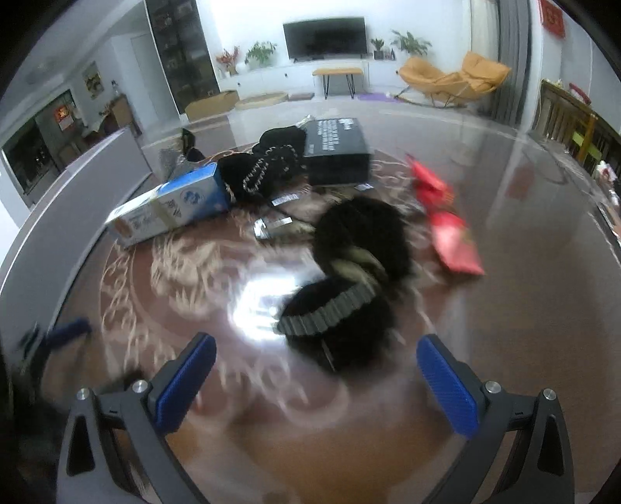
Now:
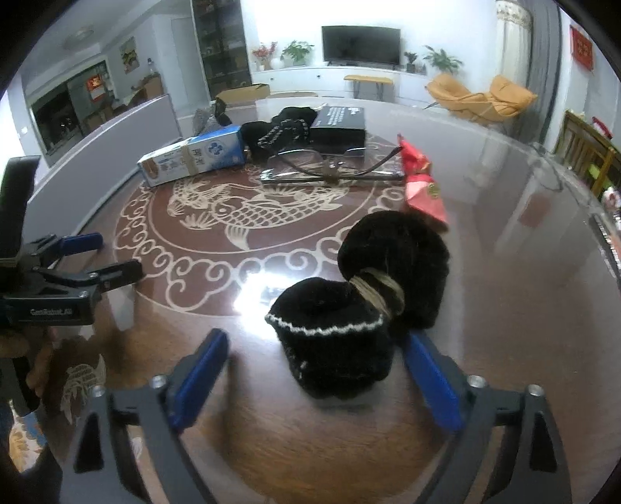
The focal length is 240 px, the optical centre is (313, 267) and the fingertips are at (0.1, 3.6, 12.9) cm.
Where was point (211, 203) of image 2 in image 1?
[201, 273]
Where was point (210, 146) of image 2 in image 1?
[185, 195]
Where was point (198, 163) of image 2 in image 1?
[174, 215]
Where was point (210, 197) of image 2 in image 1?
[199, 264]
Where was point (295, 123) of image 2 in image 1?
[283, 150]
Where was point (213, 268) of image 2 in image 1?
[227, 372]
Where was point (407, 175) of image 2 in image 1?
[429, 212]
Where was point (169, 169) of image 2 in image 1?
[142, 226]
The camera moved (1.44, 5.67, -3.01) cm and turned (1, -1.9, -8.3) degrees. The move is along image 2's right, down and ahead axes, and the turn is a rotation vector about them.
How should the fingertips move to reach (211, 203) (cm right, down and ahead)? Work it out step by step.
In image 1: (201, 273)
Lens distortion: too large to triangulate
Depth by eye ≈ 20.8 cm
Right of the camera ≈ -9.8 cm
Down from the camera ≈ -6.1 cm
From the fingertips = (right, down, depth) - fingertips = (-9.8, -6.1, 20.8) - (0.1, 3.6, 12.9) = (-9.9, -9.7, 7.9) cm
Would the fingertips close on that exact spot? no
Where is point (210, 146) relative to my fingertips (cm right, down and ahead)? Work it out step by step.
In image 1: (185, 195)
Lens distortion: too large to triangulate
Depth by eye ≈ 22.2 cm
Right of the camera ≈ -11.4 cm
Down from the camera ≈ -13.4 cm
From the fingertips = (right, down, depth) - fingertips = (-11.4, -13.4, 22.2) - (0.1, 3.6, 12.9) = (-11.5, -17.0, 9.3) cm
Would the fingertips close on that exact spot? no
